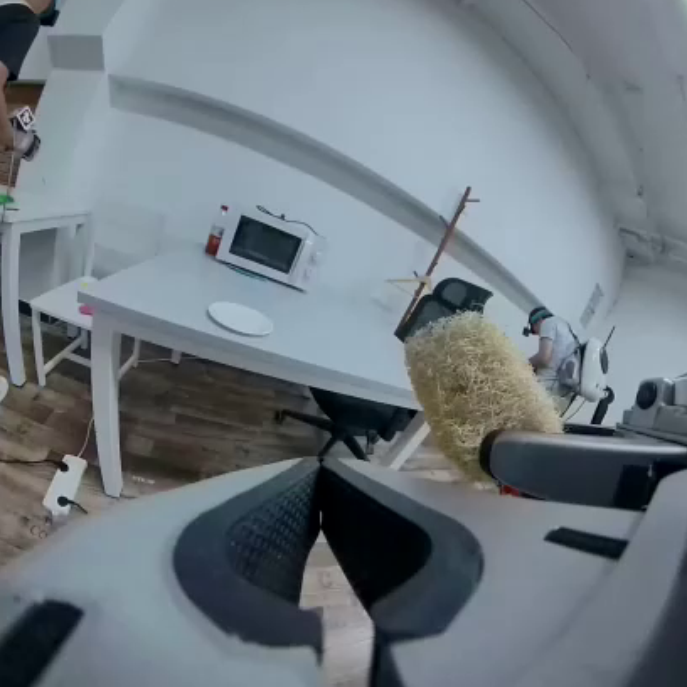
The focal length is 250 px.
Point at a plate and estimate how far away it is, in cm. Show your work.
Position in the image: (239, 317)
Opposite edges: (207, 310), (272, 326)
Span in the image = √((272 − 207)² + (326 − 310)²) = 67 px
Real span ≈ 15.2 cm
Depth = focal length × real span / span in the image = 250 × 15.2 / 67 = 56.7 cm
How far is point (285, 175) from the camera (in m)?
1.324
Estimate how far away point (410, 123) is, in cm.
119.9
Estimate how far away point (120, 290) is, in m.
0.451
